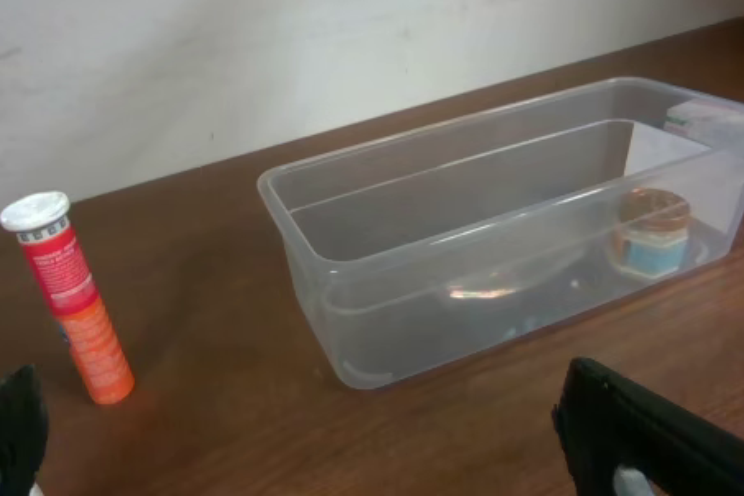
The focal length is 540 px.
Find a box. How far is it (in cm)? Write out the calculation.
Location: (406, 199)
Endpoints: (508, 106), (577, 313)
Size in pixels = √((577 - 508)² + (313 - 106)²) = 218 px
Actual size ≈ 15.7 cm
Depth = focal length · actual size / size in pixels = 540 · 15.7 / 218 = 38.9 cm
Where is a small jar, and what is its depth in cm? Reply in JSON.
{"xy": [651, 232], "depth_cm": 33.3}
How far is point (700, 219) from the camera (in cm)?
34.4
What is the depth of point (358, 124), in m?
0.711
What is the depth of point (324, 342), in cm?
32.1
